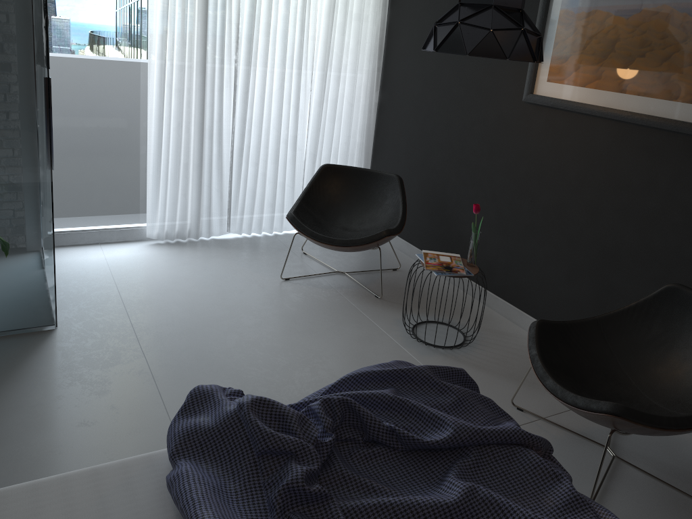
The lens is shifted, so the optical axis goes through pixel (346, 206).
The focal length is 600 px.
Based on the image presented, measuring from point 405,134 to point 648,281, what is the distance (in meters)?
2.21

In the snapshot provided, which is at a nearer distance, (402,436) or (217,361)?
(402,436)

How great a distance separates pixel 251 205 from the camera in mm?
4649

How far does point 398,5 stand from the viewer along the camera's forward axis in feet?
15.2

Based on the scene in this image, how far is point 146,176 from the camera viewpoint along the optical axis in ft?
14.2

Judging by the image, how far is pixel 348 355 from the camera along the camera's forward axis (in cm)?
313

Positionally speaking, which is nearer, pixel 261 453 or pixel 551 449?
pixel 261 453

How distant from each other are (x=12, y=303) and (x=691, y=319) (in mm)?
3162

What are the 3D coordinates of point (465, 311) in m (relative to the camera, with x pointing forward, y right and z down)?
(3.78, 0.76, 0.67)

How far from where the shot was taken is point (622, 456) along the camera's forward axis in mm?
2550

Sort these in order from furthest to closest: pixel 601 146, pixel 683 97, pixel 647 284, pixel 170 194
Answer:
1. pixel 170 194
2. pixel 601 146
3. pixel 647 284
4. pixel 683 97

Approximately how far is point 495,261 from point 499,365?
82cm

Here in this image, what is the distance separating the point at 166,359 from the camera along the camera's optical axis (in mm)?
2914

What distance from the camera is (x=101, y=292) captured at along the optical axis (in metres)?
3.52

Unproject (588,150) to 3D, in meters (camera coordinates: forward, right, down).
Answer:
(3.17, 1.29, -0.30)

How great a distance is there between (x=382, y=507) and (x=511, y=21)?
2183mm

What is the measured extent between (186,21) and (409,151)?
1856mm

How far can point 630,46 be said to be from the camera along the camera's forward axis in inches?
115

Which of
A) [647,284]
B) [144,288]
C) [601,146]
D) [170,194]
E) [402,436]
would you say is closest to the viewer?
[402,436]

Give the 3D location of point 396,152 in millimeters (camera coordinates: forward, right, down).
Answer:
(4749, 401, -428)

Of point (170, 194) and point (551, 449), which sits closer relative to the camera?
point (551, 449)

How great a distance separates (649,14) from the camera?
9.26 ft

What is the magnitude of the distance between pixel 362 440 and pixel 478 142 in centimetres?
265
